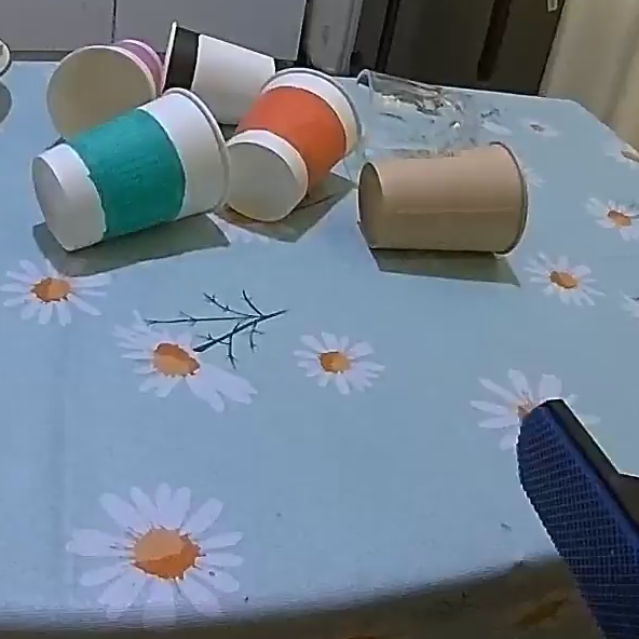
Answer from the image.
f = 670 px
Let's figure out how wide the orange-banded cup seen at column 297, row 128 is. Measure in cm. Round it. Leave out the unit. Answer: 6
